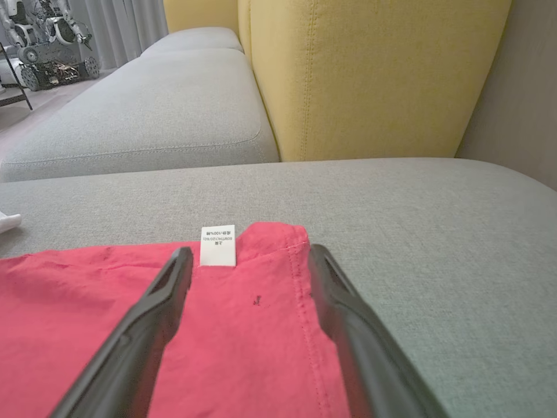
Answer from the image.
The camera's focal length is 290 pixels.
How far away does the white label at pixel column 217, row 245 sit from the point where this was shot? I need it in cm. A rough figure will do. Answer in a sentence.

The camera sees the white label at pixel column 217, row 245 at a depth of 21 centimeters.

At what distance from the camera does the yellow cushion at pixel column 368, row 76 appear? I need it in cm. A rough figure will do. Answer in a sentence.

The distance between the lens and the yellow cushion at pixel column 368, row 76 is 44 centimeters.

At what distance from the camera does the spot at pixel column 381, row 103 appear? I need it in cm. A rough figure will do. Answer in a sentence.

From where the picture was taken, the spot at pixel column 381, row 103 is about 47 centimeters away.

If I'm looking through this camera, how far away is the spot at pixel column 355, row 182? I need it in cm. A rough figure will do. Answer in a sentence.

The distance from the camera to the spot at pixel column 355, row 182 is 33 centimeters.

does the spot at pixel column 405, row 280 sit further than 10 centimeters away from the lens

Yes.

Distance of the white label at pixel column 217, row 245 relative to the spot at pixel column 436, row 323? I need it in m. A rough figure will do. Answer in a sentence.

Measured in 3D, the distance from the spot at pixel column 436, row 323 to the white label at pixel column 217, row 245 is 0.15 meters.

